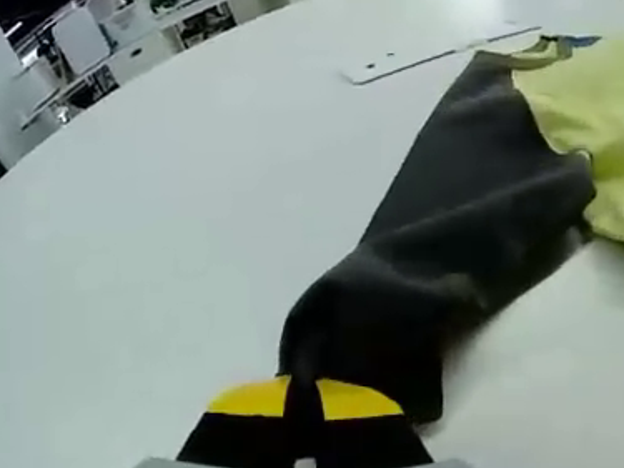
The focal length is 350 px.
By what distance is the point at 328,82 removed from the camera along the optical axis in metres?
0.351

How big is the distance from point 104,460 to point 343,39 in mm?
525

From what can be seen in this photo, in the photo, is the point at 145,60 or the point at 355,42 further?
the point at 145,60

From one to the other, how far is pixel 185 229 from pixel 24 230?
0.352 metres

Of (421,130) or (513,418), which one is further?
(421,130)

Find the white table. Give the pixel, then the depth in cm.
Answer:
(133, 224), 28.8 cm

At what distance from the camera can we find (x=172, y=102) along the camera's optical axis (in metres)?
0.478

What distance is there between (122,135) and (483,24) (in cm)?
54.4

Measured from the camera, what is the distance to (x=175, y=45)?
1903 mm

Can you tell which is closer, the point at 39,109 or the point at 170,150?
the point at 170,150

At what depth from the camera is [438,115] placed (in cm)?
24.6

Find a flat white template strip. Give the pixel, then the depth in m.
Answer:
[425,57], 0.334 m

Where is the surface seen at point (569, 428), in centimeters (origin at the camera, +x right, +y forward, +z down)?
(10.8, 9.9, 8.1)

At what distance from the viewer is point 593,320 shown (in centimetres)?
12.4

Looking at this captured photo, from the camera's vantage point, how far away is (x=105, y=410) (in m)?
0.170

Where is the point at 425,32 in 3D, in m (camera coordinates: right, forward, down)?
(0.150, 0.388, -0.262)

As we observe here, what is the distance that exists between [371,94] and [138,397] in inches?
12.12

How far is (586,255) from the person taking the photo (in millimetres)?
145

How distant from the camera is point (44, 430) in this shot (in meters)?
0.167
